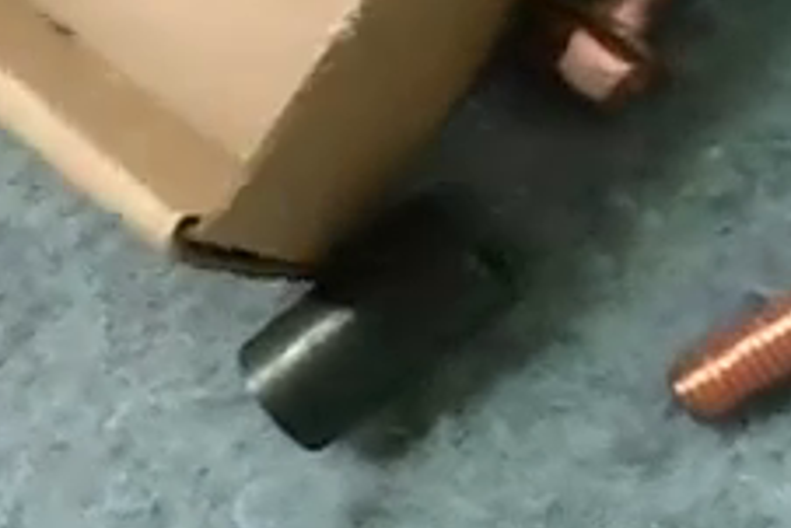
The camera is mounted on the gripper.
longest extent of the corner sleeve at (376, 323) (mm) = 35
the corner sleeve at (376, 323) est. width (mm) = 19
